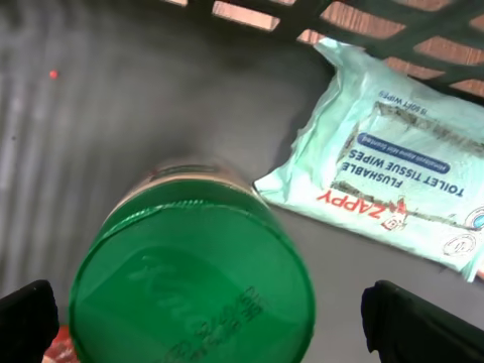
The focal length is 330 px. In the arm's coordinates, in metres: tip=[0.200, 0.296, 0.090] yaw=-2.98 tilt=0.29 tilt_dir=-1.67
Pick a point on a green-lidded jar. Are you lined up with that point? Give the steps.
Green-lidded jar: pixel (192, 270)
Going straight down, the gripper lands at: (211, 297)
Gap right in the picture ≈ -0.005 m
Gap up in the picture ≈ 0.019 m
Picture right, in the arm's axes = (cos(yaw), sin(yaw)) = (cos(-2.98), sin(-2.98)) = (-0.987, -0.161)
Picture up, in the arm's axes = (-sin(yaw), cos(yaw)) = (0.161, -0.987)
Move = gap right × picture right + gap up × picture up = -0.005 × (-0.987, -0.161) + 0.019 × (0.161, -0.987) = (0.008, -0.018) m
New position = tip + move = (0.200, 0.296) + (0.008, -0.018) = (0.208, 0.278) m
Distance to move = √(0.008² + (-0.018)²) = 0.01970 m
Lined up (within 0.02 m)? 0.01970 < 0.02, so yes
